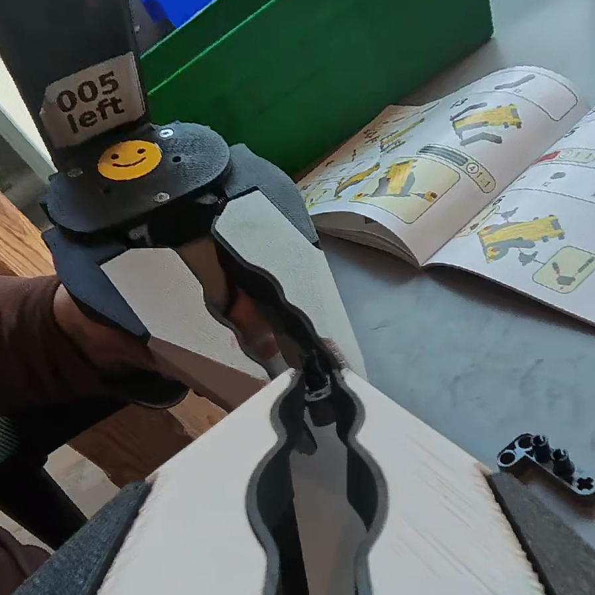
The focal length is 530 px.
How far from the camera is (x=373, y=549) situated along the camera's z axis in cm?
7.4

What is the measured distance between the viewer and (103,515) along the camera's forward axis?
0.08m

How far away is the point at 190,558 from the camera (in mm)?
73

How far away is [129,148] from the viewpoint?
0.790ft

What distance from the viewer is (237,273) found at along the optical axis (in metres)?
0.20

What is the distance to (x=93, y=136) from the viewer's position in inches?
9.57

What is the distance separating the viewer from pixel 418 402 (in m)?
0.21

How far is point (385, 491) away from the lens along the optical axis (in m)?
0.09

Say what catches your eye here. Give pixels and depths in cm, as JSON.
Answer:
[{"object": "green plastic bin", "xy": [328, 20], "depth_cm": 41.8}]

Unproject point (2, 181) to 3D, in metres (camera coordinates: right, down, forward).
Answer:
(-2.176, -0.755, 4.444)
